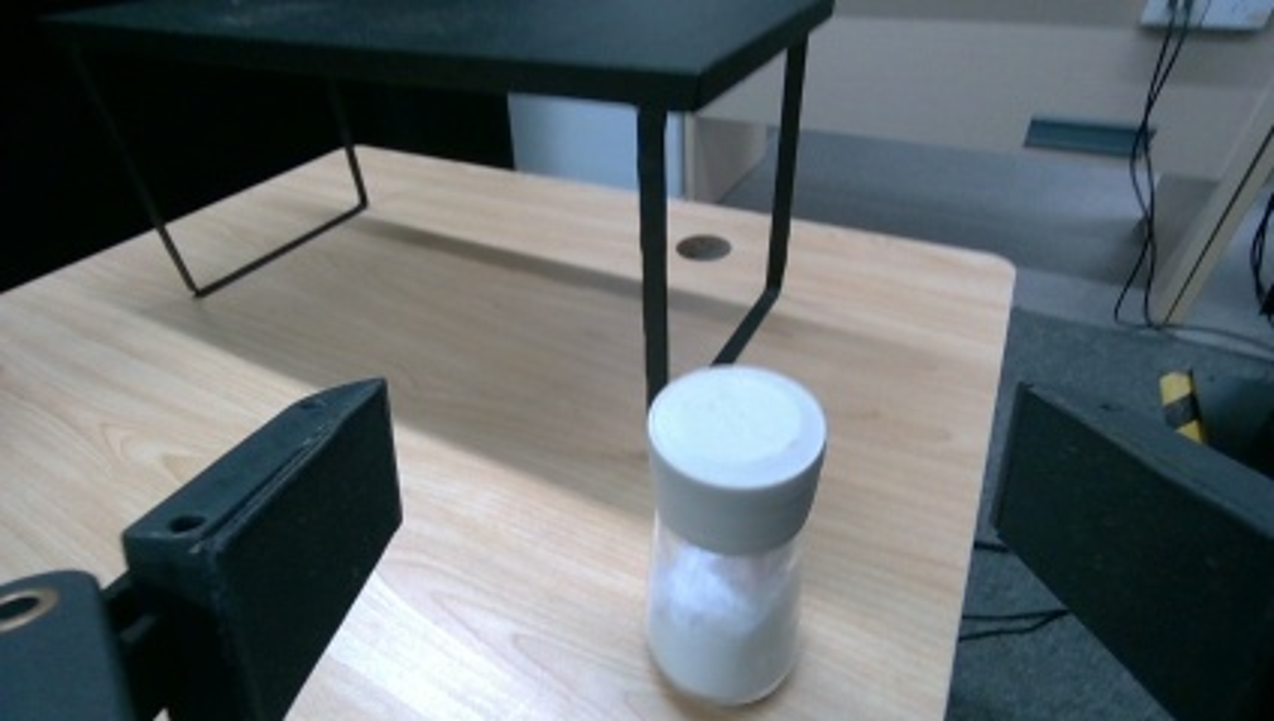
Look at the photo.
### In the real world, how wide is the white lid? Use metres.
~0.049 meters

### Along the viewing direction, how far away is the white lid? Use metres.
~0.197 meters

